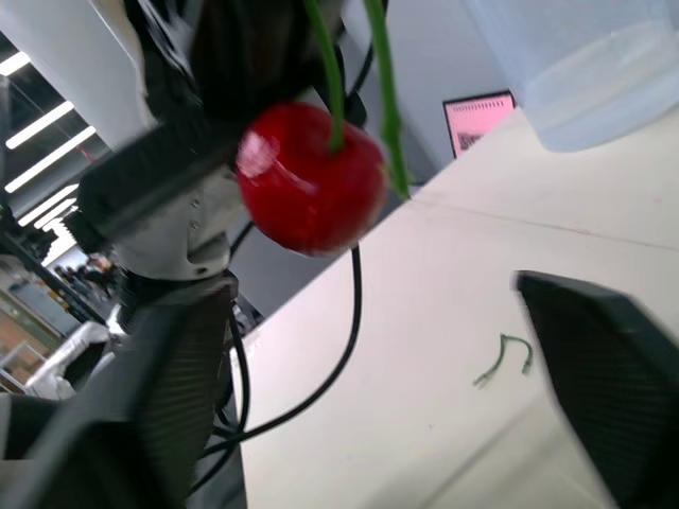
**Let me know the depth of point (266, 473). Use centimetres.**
39.1 centimetres from the camera.

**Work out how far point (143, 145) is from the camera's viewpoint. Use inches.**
Roughly 3.8 inches.

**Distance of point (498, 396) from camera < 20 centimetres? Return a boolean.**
false

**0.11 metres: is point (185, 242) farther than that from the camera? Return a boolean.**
true

